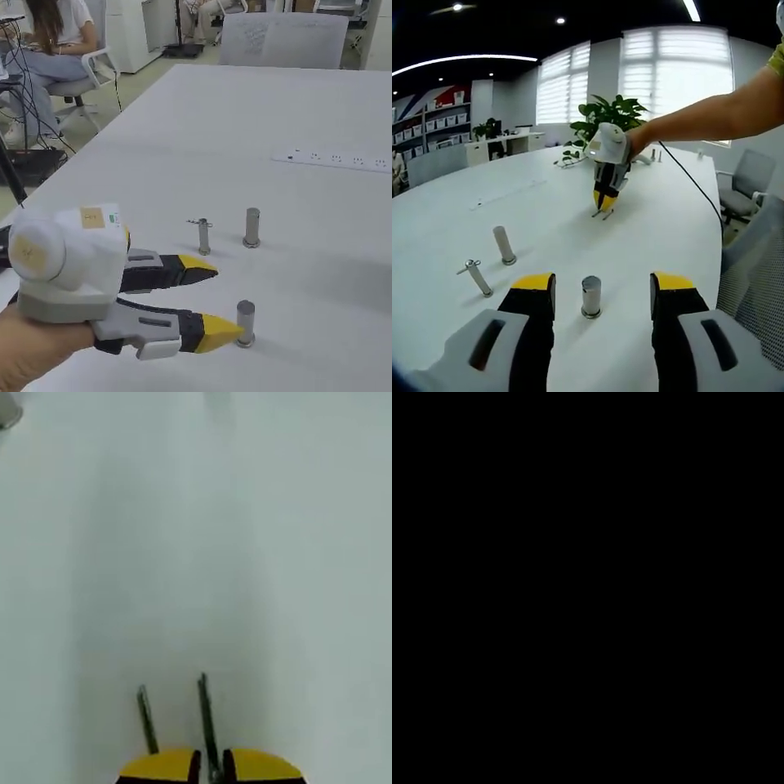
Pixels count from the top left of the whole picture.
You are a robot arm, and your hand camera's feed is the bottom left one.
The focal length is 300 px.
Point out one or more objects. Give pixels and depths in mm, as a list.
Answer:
- spare (147,720): 118 mm

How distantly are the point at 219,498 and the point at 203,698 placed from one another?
0.327 feet

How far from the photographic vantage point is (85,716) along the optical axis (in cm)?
11.7

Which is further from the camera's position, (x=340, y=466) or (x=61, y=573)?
(x=340, y=466)

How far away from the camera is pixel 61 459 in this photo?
15.7 centimetres

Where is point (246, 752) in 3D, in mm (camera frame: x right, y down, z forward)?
(20, 64, 103)

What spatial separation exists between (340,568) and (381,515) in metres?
0.057

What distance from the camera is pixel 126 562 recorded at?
0.456ft

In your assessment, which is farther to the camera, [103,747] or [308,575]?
[308,575]

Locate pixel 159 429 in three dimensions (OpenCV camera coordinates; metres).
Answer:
(-0.022, -0.099, 0.167)

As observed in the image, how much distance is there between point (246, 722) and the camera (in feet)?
0.394

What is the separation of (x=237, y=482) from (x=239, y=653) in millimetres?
91

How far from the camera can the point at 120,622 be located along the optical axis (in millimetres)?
130

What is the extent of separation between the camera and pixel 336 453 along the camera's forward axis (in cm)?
17.2

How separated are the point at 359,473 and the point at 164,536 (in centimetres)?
13.6

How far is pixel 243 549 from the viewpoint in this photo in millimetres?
144

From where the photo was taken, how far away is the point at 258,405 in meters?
0.181
